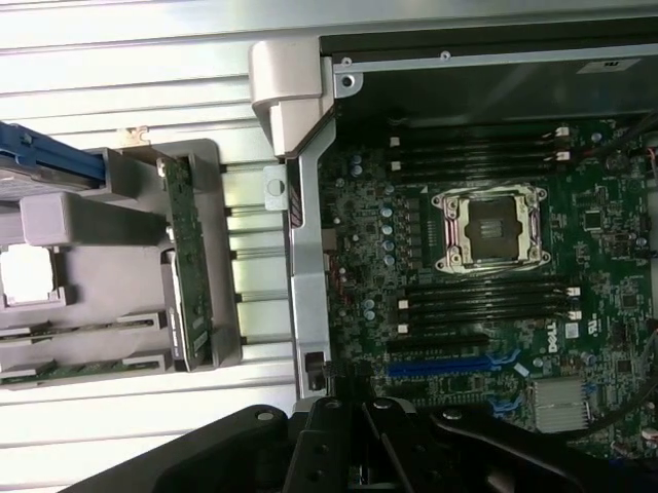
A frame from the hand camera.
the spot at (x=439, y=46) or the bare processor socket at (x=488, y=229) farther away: the bare processor socket at (x=488, y=229)
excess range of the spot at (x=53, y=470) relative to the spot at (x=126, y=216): 2.6 inches
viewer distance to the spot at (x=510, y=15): 14.2 inches
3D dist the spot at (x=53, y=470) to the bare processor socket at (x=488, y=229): 17.9 inches
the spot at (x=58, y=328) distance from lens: 14.1 inches
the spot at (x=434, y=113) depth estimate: 12.7 inches
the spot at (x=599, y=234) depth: 14.0 inches
